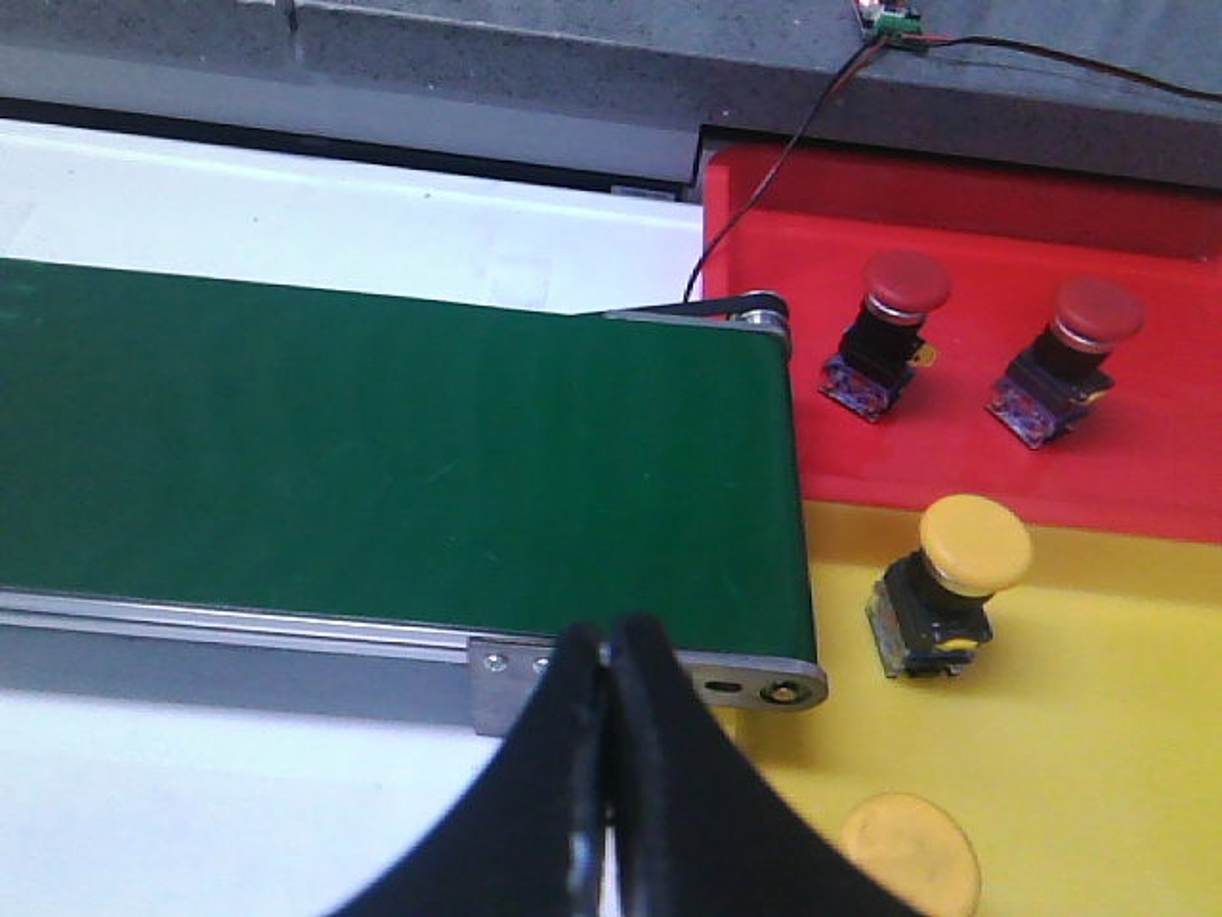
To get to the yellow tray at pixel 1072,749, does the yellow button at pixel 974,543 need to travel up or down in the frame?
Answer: Down
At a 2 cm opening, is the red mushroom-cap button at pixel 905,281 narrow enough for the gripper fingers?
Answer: No
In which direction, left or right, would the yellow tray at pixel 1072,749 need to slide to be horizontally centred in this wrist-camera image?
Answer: Left
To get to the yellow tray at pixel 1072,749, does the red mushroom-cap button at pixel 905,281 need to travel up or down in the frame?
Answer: Down
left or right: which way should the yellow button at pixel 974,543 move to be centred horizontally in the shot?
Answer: Left
